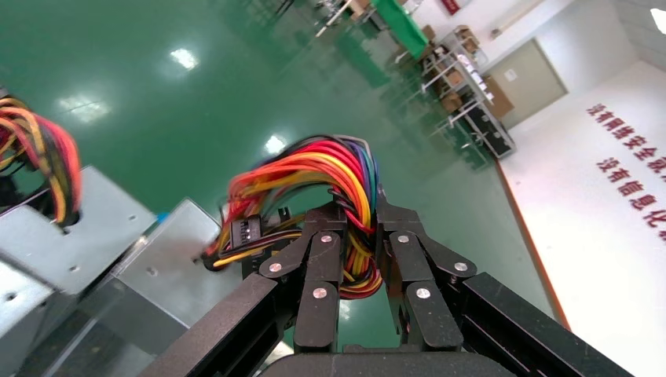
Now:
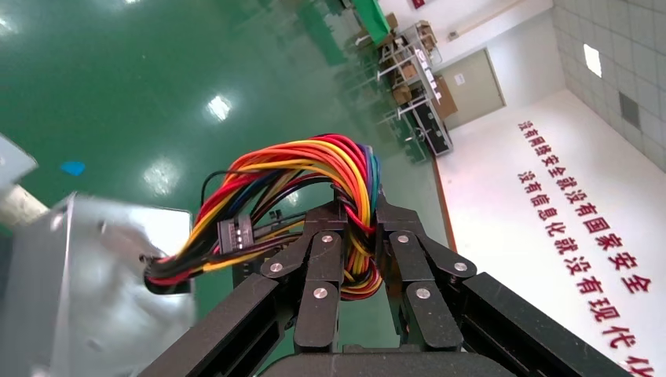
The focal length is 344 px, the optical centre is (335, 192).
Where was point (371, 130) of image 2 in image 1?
[424, 143]
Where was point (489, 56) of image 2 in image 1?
[540, 45]
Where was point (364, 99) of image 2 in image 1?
[413, 113]
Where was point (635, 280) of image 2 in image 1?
out of view
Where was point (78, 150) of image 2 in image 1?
[164, 202]
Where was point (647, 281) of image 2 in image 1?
out of view
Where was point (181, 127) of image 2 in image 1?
[245, 169]
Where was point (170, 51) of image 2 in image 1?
[228, 103]
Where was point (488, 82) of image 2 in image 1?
[544, 72]
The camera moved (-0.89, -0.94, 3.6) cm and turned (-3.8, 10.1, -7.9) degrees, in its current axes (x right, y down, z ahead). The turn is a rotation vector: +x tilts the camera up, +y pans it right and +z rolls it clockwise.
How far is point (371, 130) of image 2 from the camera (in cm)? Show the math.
In image 1: (424, 143)
Lens distortion: small
With the camera's turn undone = (424, 143) rotated by (3.8, -10.1, 7.9) degrees = (370, 130)
Parallax in x = 370 - 371 = -1 px, too small to triangulate
Estimated depth ≈ 461.0 cm
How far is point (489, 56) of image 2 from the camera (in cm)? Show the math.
In image 1: (540, 45)
Lens distortion: small
With the camera's turn undone = (540, 45) rotated by (3.8, -10.1, 7.9) degrees = (487, 56)
Parallax in x = 487 - 489 = -2 px, too small to triangulate
Estimated depth ≈ 622.9 cm
